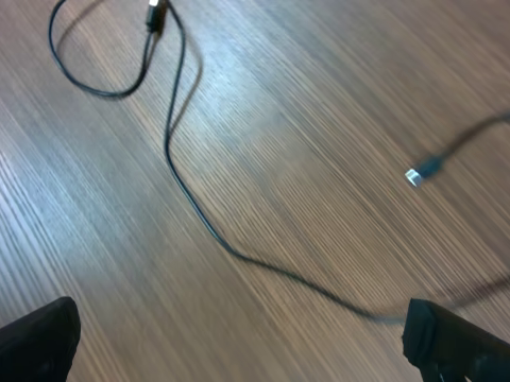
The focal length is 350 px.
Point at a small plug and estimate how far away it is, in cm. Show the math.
Location: (428, 168)
Edges: (409, 181), (442, 159)
Apparent span = sqrt((442 - 409)^2 + (181 - 159)^2) = 40 px
Actual span ≈ 2.8 cm
Distance = focal length * actual span / apparent span = 350 * 2.8 / 40 = 24.5 cm
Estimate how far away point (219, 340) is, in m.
0.26
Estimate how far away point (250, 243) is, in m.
0.27
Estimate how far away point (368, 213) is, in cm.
25.2
